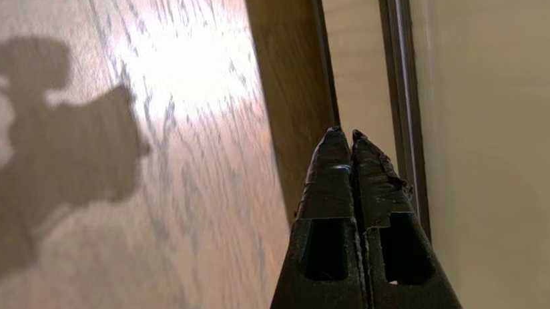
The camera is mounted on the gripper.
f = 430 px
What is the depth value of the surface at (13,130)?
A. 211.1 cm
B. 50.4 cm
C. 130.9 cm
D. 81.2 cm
B
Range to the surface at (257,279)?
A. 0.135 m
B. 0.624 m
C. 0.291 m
B
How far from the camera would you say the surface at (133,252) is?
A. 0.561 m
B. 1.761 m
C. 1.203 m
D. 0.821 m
A
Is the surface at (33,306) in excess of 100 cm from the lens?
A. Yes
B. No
B
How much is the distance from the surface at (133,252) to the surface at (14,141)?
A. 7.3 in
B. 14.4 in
A
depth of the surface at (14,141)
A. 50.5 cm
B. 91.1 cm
A
